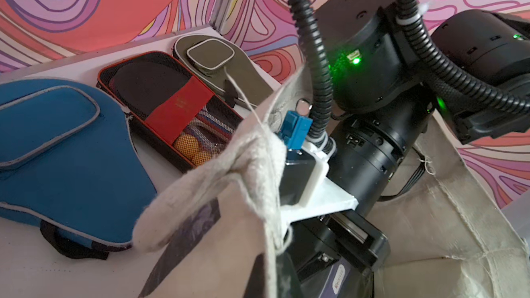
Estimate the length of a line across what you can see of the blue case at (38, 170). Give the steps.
Physical size ≈ 19.9 cm
Edges: (12, 219), (85, 85)
Apparent size = √((85 − 12)² + (219 − 85)²) = 153 px
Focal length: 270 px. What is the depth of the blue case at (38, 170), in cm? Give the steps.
Depth = focal length × physical size ÷ apparent size = 270 × 19.9 ÷ 153 = 35.1 cm
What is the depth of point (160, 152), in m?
0.45
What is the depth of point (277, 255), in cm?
7.7
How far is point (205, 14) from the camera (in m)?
0.81
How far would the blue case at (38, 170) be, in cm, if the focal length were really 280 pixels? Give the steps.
Depth = focal length × physical size ÷ apparent size = 280 × 19.9 ÷ 153 = 36.4 cm
